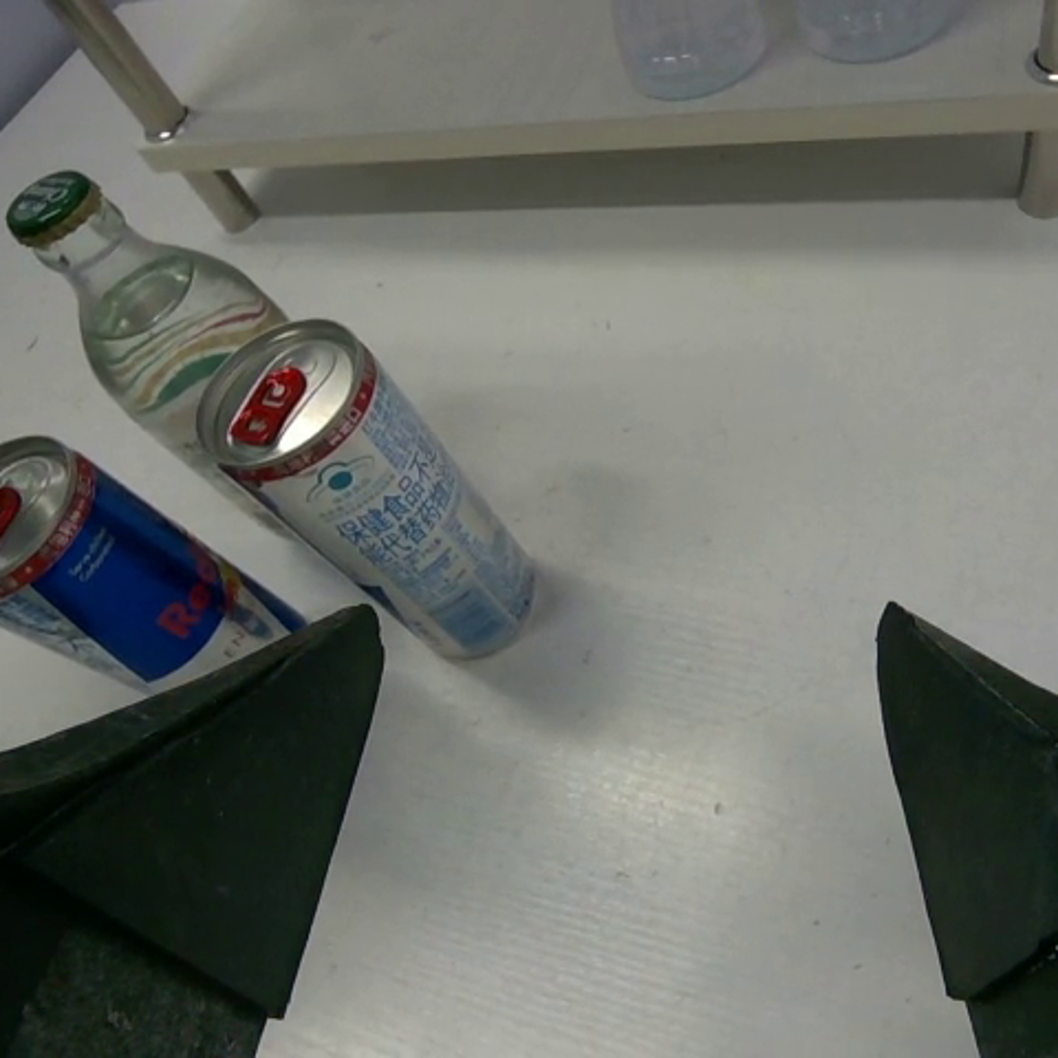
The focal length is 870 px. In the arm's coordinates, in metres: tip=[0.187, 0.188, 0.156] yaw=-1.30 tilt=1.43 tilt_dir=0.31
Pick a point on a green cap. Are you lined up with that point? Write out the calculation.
Green cap: pixel (56, 203)
Going straight down, the gripper lands at: (771, 826)
Gap right in the image ≈ -0.172 m
Gap up in the image ≈ 0.147 m
Image right, in the arm's axes = (cos(yaw), sin(yaw)) = (cos(-1.30), sin(-1.30)) = (0.267, -0.964)
Image up, in the arm's axes = (-sin(yaw), cos(yaw)) = (0.964, 0.267)
Move = gap right · image right + gap up · image up = -0.172 · (0.267, -0.964) + 0.147 · (0.964, 0.267) = (0.096, 0.205) m
New position = tip + move = (0.187, 0.188) + (0.096, 0.205) = (0.283, 0.393) m
Distance to move = √(0.096² + 0.205²) = 0.226 m
Lined up (within 0.02 m)? 0.226 ≥ 0.02, so no
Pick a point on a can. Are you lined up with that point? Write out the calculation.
Can: pixel (47, 549)
Going straight down, the gripper lands at: (771, 826)
Gap right in the image ≈ -0.171 m
Gap up in the image ≈ 0.052 m
Image right, in the arm's axes = (cos(yaw), sin(yaw)) = (cos(-1.30), sin(-1.30)) = (0.267, -0.964)
Image up, in the arm's axes = (-sin(yaw), cos(yaw)) = (0.964, 0.267)
Move = gap right · image right + gap up · image up = -0.171 · (0.267, -0.964) + 0.052 · (0.964, 0.267) = (0.004, 0.179) m
New position = tip + move = (0.187, 0.188) + (0.004, 0.179) = (0.191, 0.367) m
Distance to move = √(0.004² + 0.179²) = 0.179 m
Lined up (within 0.02 m)? 0.179 ≥ 0.02, so no
